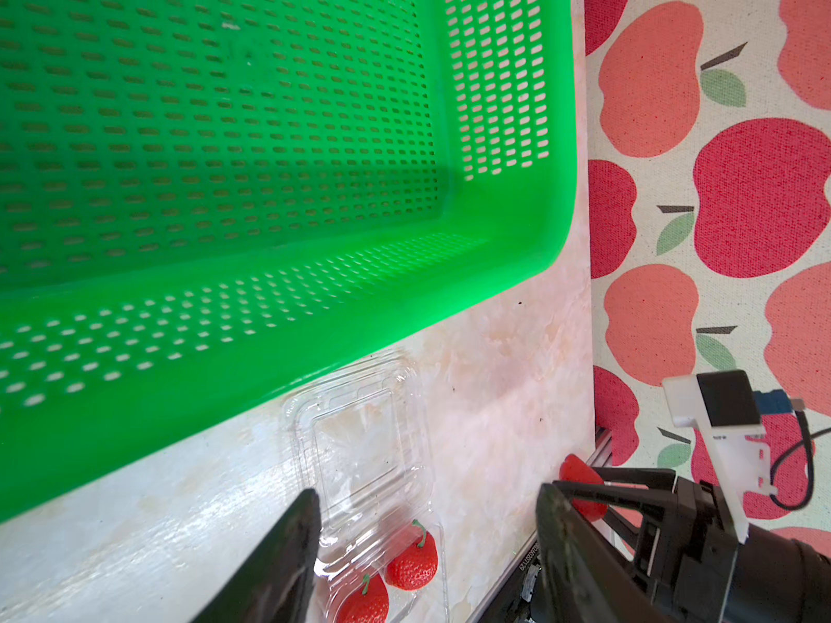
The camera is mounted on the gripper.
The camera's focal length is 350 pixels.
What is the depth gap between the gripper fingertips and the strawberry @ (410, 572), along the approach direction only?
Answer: Roughly 78 millimeters ahead of the tips.
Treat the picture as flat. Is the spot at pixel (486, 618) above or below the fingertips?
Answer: The spot at pixel (486, 618) appears below the fingertips in the picture.
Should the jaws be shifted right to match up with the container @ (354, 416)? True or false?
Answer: false
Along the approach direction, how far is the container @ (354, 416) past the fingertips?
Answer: That'd be 124 millimeters.
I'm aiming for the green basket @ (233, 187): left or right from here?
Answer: Left!
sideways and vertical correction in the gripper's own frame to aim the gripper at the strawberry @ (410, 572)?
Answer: Move 10 millimeters left and 181 millimeters down.
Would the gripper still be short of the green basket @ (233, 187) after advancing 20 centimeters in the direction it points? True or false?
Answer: false
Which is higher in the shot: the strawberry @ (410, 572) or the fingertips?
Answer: The fingertips are higher in the shot.
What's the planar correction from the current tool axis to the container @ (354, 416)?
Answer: Shift 49 millimeters left and 87 millimeters down.
